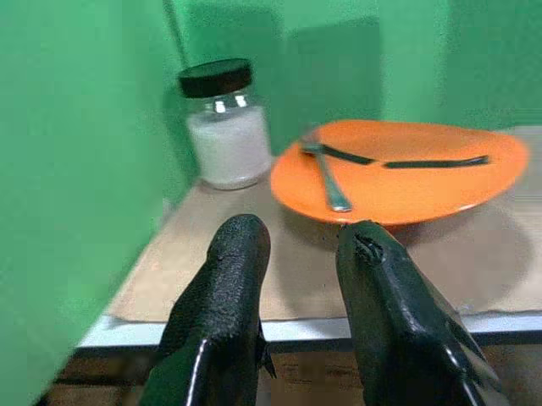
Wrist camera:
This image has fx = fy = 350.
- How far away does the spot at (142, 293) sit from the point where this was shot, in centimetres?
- It's 33.3 cm away.
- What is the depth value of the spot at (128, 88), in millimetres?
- It's 381 mm away.
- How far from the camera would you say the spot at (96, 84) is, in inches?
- About 13.2 in.
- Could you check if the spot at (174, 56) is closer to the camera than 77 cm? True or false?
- true
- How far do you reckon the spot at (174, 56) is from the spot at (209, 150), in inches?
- Approximately 5.7 in.
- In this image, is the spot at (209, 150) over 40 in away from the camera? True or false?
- false
